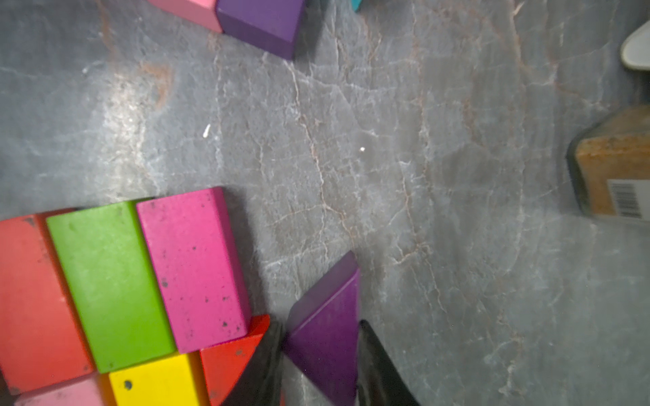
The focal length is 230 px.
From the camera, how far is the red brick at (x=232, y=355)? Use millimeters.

Approximately 100 millimeters

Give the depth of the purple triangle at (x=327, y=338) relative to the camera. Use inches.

Approximately 3.4 inches

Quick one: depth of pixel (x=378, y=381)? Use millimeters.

Approximately 64 millimeters

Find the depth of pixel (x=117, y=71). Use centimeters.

Approximately 9.2 centimeters

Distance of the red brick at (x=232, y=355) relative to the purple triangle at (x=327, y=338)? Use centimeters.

Approximately 4.6 centimeters

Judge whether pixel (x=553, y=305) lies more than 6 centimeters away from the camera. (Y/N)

Y

